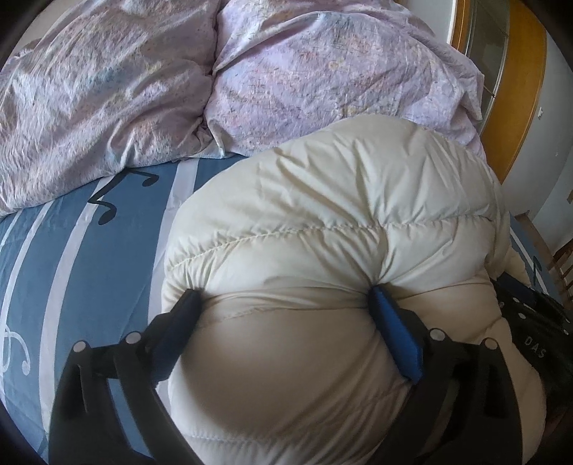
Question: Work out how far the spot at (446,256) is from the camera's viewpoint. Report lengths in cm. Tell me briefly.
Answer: 9.0 centimetres or so.

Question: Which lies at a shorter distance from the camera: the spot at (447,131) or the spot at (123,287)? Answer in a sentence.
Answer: The closer one is the spot at (123,287).

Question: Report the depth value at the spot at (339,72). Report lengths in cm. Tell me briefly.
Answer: 20.5 centimetres from the camera.

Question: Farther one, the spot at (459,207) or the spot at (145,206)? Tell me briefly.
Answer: the spot at (145,206)

